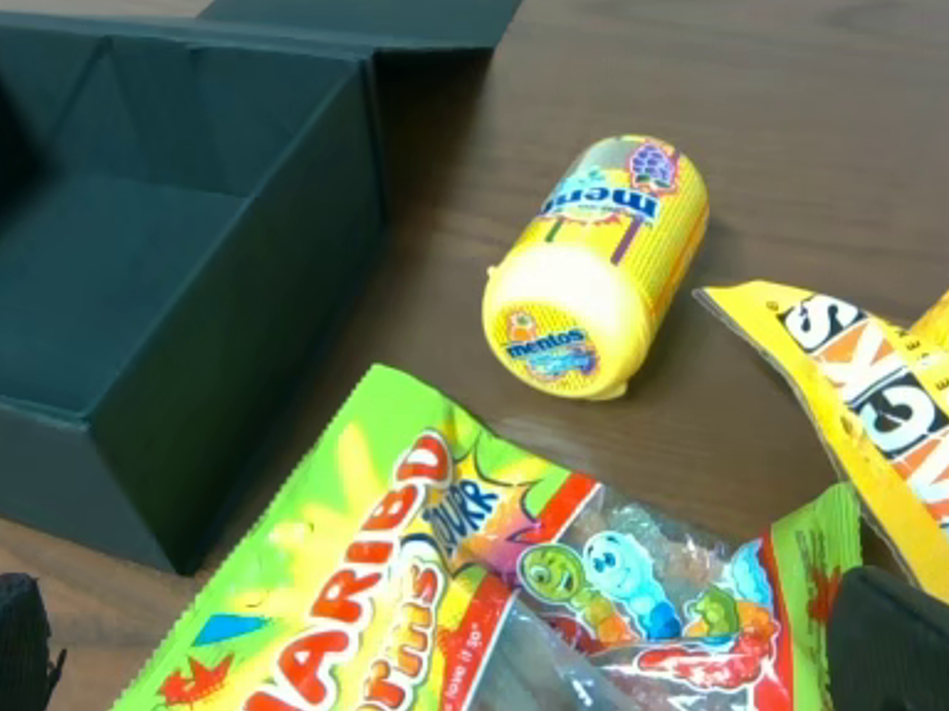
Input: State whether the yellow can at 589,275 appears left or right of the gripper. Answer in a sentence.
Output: To bring the tool in line with the yellow can at 589,275, nudge it right.
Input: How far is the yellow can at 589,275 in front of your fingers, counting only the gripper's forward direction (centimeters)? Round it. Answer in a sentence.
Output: Counting only the direction the gripper points, the yellow can at 589,275 is ahead of the jaw tips by 16 centimetres.
